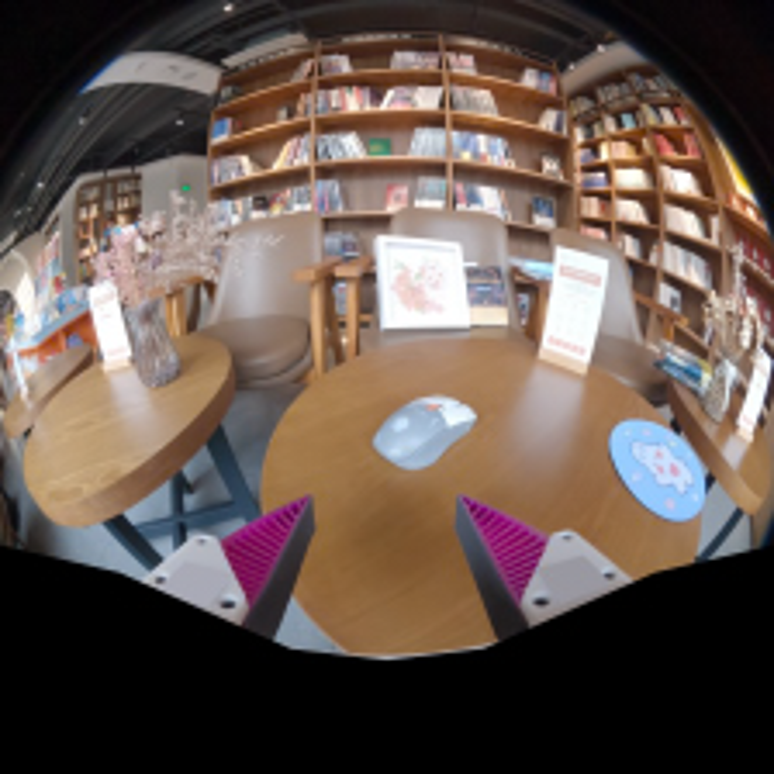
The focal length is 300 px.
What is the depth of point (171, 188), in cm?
373.7
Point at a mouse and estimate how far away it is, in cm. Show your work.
Position in the image: (419, 430)
Opposite edges: (405, 408), (444, 452)
Size in pixels = sqrt((444 - 405)**2 + (452 - 408)**2) = 59 px
Physical size ~ 6.2 cm
Depth = focal length * physical size / size in pixels = 300 * 6.2 / 59 = 31.5 cm
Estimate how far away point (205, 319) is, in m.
1.081
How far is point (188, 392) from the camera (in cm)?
41.5
